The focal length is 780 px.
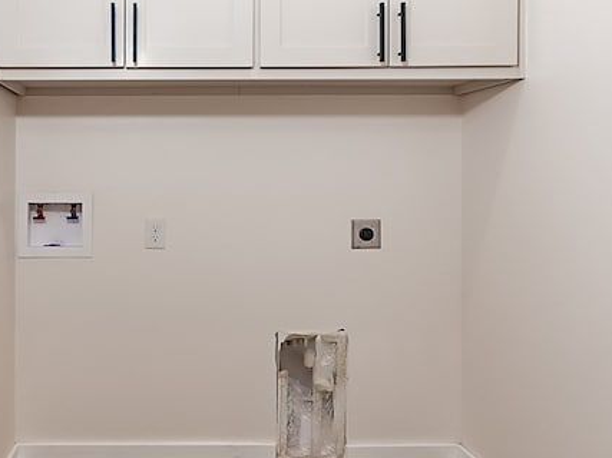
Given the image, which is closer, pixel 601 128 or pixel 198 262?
pixel 601 128

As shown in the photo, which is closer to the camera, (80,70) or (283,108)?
(80,70)

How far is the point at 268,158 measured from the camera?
2.69 meters

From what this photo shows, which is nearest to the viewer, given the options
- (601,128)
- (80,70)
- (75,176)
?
(601,128)

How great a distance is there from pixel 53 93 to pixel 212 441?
1.32 metres

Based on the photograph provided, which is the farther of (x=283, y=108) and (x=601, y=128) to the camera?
(x=283, y=108)

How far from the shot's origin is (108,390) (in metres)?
2.70

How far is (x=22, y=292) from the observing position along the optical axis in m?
2.64

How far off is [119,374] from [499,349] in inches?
50.3

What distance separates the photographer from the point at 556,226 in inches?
82.9

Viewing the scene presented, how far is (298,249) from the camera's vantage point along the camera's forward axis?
2716mm

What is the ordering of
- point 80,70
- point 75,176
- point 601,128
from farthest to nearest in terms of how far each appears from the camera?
point 75,176 → point 80,70 → point 601,128

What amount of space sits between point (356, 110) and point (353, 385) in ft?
3.17

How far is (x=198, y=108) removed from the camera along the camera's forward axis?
2.65 meters

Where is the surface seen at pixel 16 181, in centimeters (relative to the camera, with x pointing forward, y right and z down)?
(260, -98, -16)

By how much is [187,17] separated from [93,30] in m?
0.27

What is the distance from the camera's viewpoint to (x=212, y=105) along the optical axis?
265cm

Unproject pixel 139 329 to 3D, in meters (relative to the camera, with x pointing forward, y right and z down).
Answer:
(2.69, -0.58, 0.35)

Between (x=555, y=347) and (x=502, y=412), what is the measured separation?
43 centimetres

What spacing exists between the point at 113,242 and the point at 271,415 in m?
0.82

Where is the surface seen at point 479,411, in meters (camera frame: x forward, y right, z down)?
(2.66, 0.58, 0.61)

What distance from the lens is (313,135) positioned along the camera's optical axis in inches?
106

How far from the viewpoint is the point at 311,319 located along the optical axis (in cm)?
274
